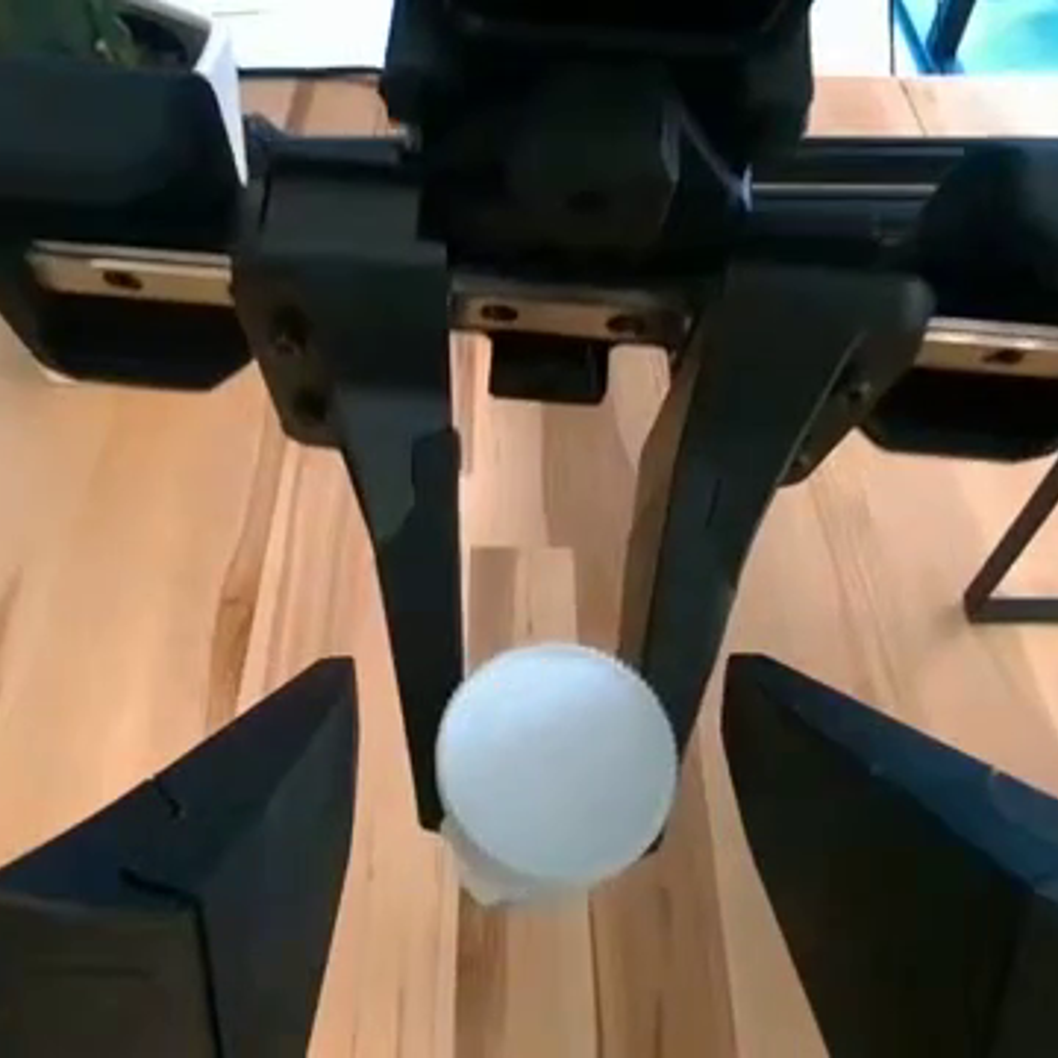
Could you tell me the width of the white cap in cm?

Around 2.7 centimetres

